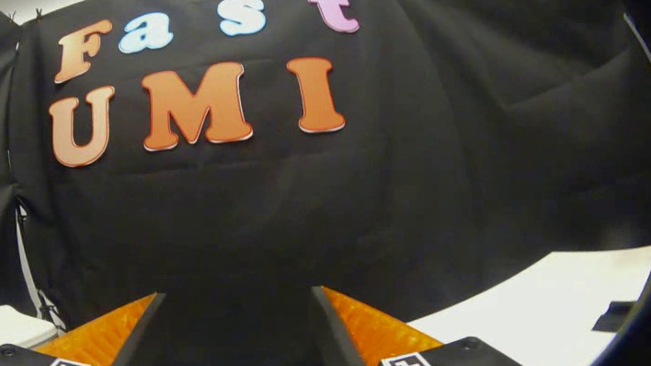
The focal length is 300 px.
Compute the norm of the vector from the point at column 65, row 310 to the point at column 167, row 269.
A: 342.3 cm
B: 752.9 cm
C: 70.7 cm
D: 155.6 cm
C
Compute the norm of the vector from the point at column 68, row 227 to the point at column 189, row 205.
A: 108.4 cm
B: 58.8 cm
B
Compute the norm of the vector from the point at column 165, row 73 to the point at column 493, row 125.
A: 243.7 cm
B: 125.2 cm
B
distance camera the point at column 167, row 269
A: 66.0 cm
B: 46.4 cm
C: 133.5 cm
D: 93.9 cm
D
Checking: how far is the point at column 165, row 73 from my camera right now?
A: 50.3 cm
B: 94.3 cm
B
Camera-to-point at column 285, row 3 range?
A: 195.2 cm
B: 106.5 cm
B
